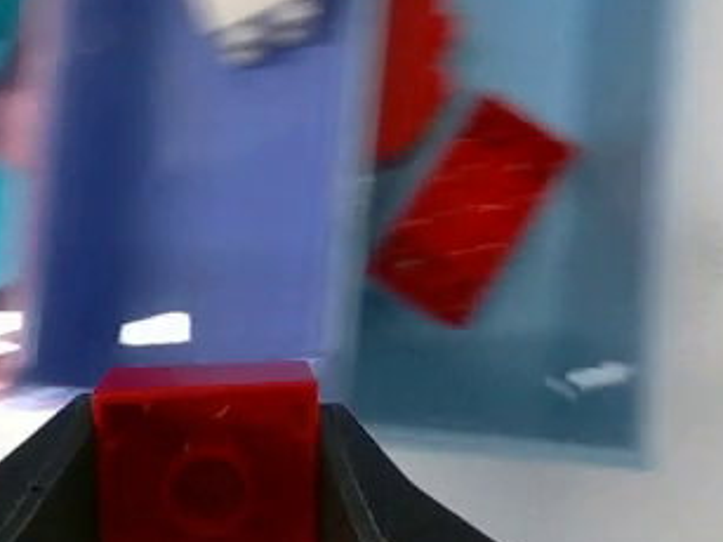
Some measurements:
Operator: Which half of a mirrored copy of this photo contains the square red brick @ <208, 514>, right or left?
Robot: right
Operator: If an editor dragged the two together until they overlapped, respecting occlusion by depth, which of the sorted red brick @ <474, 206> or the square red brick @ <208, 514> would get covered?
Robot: the sorted red brick
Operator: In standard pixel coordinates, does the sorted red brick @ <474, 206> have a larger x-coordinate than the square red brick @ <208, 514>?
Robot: yes
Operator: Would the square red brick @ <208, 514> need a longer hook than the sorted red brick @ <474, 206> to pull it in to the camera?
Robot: no
